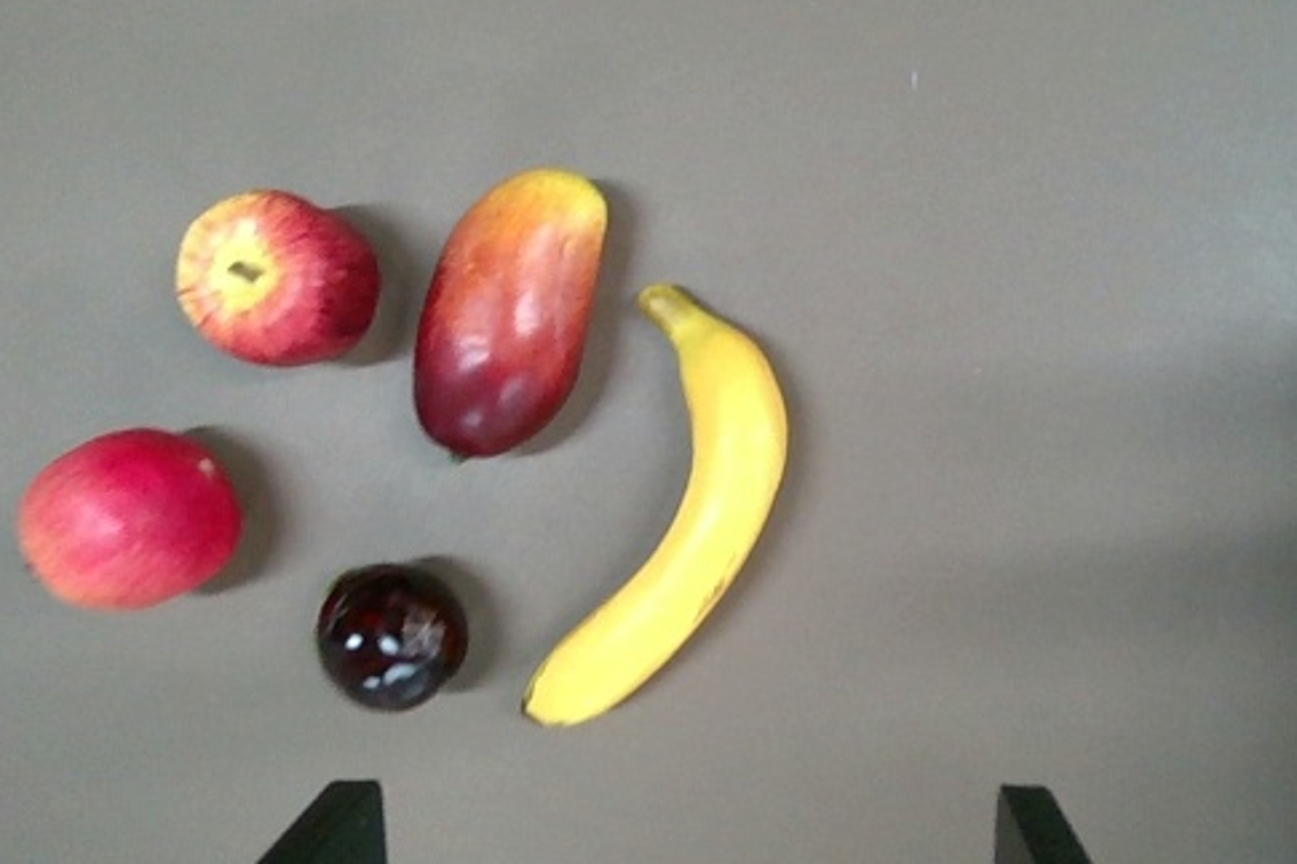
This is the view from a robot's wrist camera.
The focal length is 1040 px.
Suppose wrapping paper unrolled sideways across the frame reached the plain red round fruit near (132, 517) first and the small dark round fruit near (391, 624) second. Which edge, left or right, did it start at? left
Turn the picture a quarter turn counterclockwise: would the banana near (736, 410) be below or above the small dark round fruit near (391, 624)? above
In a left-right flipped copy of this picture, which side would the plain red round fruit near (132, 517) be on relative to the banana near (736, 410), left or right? right
